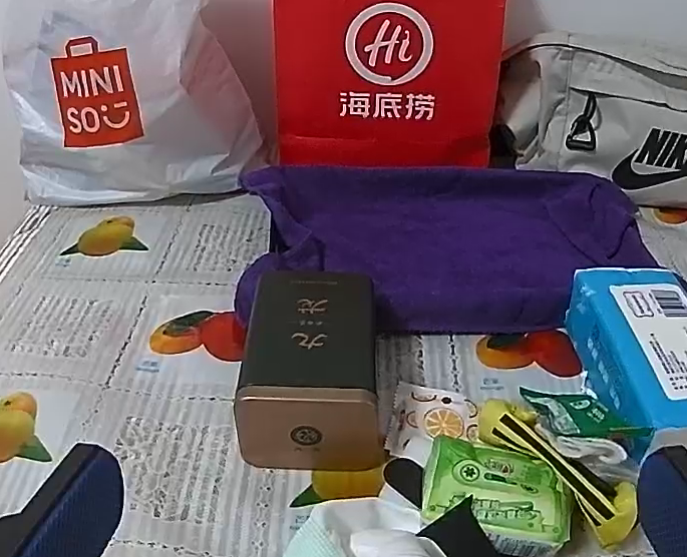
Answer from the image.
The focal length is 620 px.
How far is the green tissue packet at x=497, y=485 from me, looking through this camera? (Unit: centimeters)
28.8 cm
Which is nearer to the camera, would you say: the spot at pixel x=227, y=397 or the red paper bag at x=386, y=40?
the spot at pixel x=227, y=397
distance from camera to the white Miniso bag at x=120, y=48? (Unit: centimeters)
48.8 cm
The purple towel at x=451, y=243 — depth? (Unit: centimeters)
56.3 cm
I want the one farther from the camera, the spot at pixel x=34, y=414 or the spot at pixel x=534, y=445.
the spot at pixel x=34, y=414
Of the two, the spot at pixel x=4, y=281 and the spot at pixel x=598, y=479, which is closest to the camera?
the spot at pixel x=598, y=479
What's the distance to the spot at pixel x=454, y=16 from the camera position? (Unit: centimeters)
55.4 cm
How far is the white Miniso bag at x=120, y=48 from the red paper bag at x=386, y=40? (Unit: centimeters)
25.3 cm
